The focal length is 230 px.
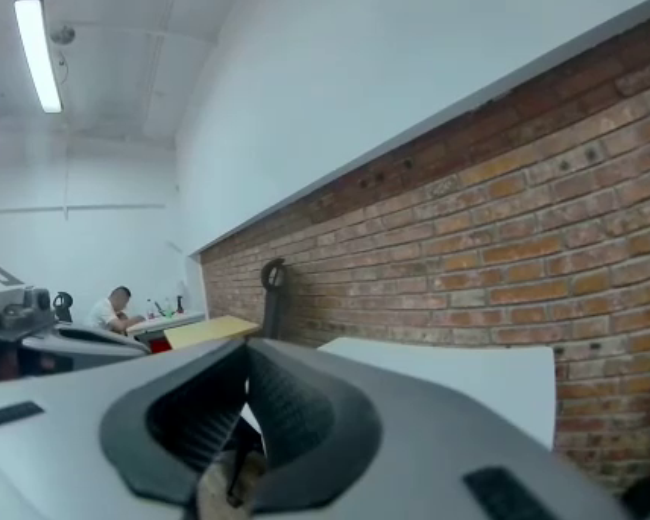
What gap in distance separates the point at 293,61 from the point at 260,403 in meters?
1.202

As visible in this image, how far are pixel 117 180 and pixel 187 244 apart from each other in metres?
1.206

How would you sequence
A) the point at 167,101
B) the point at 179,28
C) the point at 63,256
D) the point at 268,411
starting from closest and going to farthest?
1. the point at 268,411
2. the point at 179,28
3. the point at 63,256
4. the point at 167,101

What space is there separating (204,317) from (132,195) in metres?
1.677

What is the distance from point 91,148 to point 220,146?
6.808ft

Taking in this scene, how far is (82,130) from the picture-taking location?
1509mm

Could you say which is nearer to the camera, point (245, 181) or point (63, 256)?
point (245, 181)

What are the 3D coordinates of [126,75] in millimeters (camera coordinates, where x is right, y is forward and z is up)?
(-1818, 1238, 1804)

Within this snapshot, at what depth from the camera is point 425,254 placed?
77.0cm

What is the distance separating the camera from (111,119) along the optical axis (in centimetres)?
162.1

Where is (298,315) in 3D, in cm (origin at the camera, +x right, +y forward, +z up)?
(-13.8, 125.9, -30.5)

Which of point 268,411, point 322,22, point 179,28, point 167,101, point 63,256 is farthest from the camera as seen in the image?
point 167,101

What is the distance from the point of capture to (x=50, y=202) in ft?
4.267

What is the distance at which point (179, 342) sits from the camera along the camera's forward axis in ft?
3.872

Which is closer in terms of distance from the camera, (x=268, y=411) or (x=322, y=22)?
(x=268, y=411)

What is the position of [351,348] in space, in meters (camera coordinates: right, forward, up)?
(0.110, 0.899, -0.342)

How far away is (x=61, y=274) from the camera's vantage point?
4.537 ft

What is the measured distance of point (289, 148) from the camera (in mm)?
936

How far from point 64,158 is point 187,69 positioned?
1.869 meters

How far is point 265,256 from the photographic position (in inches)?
55.94

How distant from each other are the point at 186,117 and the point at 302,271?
237.4 cm

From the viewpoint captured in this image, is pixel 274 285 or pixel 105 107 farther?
pixel 105 107

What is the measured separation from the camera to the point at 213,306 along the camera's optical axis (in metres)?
2.258
